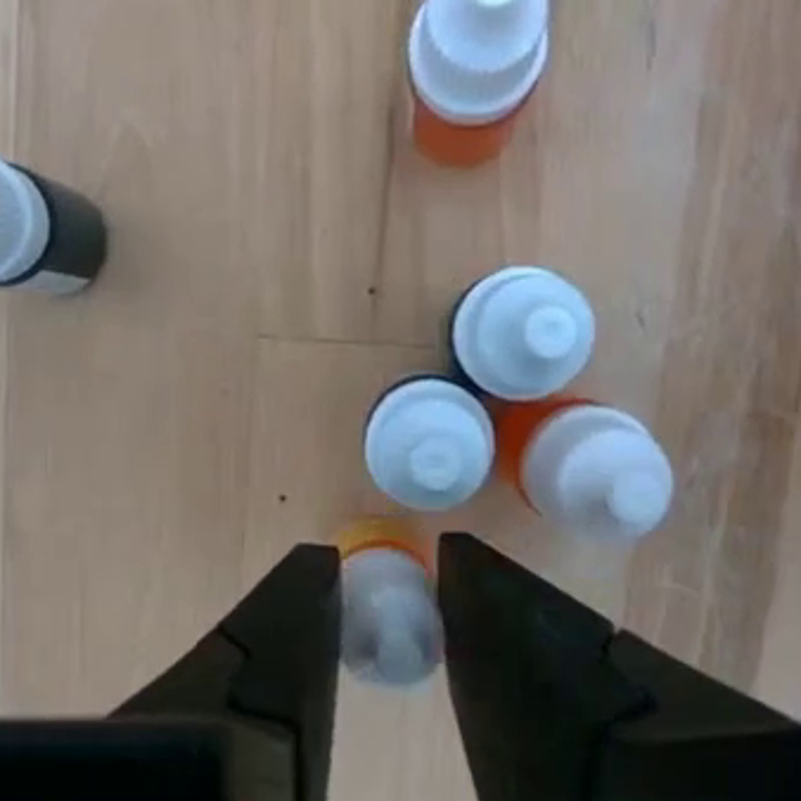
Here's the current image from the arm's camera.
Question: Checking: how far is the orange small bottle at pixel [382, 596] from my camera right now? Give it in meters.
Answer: 0.10 m

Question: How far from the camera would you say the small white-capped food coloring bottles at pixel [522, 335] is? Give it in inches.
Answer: 4 in

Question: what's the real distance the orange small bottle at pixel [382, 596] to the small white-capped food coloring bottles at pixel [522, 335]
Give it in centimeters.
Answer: 4 cm

